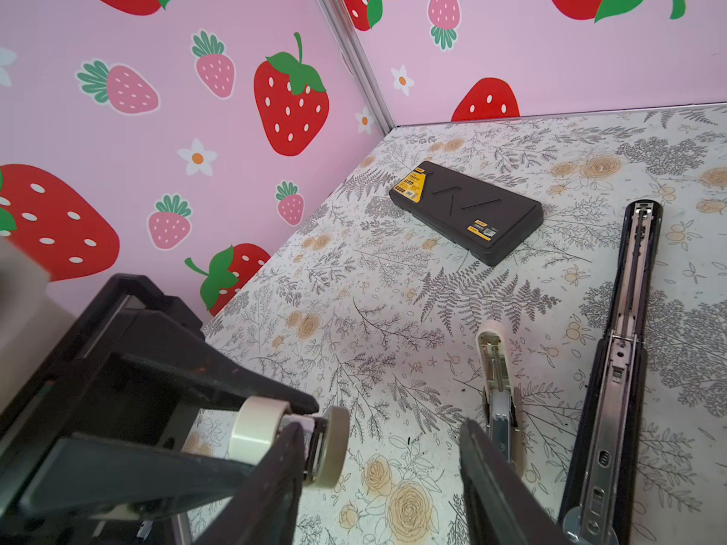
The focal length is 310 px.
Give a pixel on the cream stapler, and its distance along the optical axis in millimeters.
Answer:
[499, 378], 240 millimeters

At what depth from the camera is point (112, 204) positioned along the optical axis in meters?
0.54

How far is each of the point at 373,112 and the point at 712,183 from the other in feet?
2.21

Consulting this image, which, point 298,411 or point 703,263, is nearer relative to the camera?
point 298,411

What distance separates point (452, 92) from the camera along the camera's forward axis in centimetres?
60.9

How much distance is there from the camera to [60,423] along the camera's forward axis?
11.2 centimetres

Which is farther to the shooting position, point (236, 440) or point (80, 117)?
point (80, 117)

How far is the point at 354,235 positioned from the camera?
0.55 meters

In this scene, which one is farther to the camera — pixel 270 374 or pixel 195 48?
pixel 195 48

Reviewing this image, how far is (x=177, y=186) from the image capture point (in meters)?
0.58

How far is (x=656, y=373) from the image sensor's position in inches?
8.62

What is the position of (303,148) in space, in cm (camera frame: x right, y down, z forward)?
(-13.4, -26.8, 70.3)

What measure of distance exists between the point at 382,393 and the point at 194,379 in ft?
0.77

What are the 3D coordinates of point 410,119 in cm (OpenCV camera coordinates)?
(11.9, -35.6, 74.2)

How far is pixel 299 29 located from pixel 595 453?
0.79m

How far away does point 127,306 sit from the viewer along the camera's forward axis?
147 mm

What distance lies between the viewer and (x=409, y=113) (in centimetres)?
73.1

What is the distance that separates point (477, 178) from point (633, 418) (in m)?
0.36
